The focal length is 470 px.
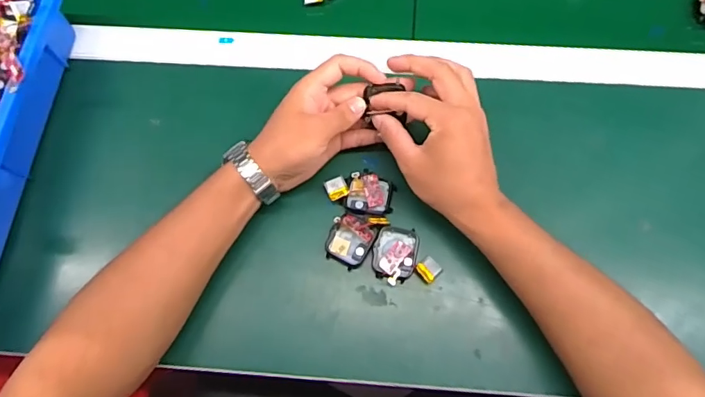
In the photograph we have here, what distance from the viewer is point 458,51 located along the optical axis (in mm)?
492

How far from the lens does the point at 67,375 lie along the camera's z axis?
0.335 m

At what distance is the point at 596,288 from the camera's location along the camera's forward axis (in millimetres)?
348

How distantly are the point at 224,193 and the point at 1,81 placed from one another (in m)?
0.227

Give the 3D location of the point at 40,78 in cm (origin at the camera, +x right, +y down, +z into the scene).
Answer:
(-29.4, -11.3, 44.4)

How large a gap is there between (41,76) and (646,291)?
22.95 inches

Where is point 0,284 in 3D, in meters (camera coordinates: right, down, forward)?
(-0.318, 0.077, 0.427)

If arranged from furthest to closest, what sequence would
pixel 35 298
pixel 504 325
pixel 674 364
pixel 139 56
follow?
pixel 139 56 → pixel 35 298 → pixel 504 325 → pixel 674 364

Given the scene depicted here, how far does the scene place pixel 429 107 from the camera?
14.42 inches

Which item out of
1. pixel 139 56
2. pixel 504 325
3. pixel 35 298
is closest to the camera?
pixel 504 325

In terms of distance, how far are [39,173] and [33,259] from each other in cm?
8.2

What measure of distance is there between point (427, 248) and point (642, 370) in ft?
0.596

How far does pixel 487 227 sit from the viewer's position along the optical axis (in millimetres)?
365

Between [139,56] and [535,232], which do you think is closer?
[535,232]

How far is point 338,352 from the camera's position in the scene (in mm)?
410

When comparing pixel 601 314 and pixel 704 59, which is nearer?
pixel 601 314

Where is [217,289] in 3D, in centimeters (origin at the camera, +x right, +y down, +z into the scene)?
(-11.7, 7.9, 41.0)

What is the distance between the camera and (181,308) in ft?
1.262

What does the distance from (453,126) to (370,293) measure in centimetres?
16.2

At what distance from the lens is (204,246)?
38.1 cm

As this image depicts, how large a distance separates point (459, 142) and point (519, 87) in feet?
0.508

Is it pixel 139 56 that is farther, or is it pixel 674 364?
pixel 139 56

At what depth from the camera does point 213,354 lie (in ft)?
1.321
